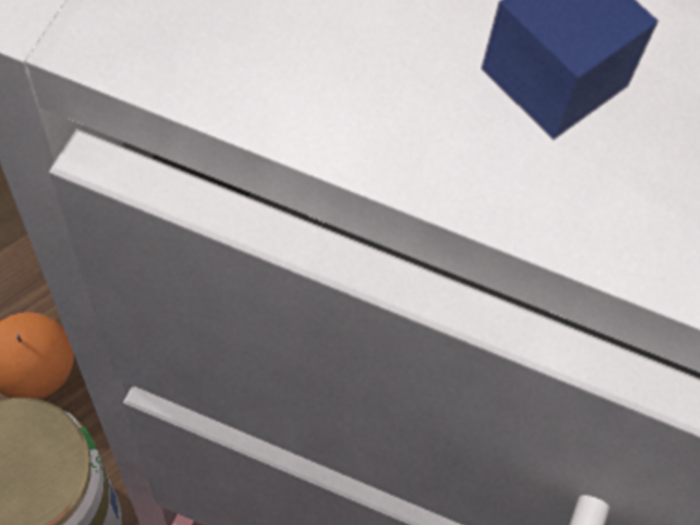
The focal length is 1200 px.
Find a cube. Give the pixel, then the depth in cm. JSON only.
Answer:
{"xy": [566, 43], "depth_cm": 23.1}

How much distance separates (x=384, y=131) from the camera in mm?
246

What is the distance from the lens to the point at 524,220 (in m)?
0.24

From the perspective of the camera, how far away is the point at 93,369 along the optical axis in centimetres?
41.4

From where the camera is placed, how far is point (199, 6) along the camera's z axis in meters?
0.26

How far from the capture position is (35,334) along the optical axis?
2.650 ft

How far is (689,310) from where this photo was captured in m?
0.23

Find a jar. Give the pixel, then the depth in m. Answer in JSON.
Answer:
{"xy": [30, 496], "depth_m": 0.669}

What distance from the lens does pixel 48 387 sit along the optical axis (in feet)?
2.67
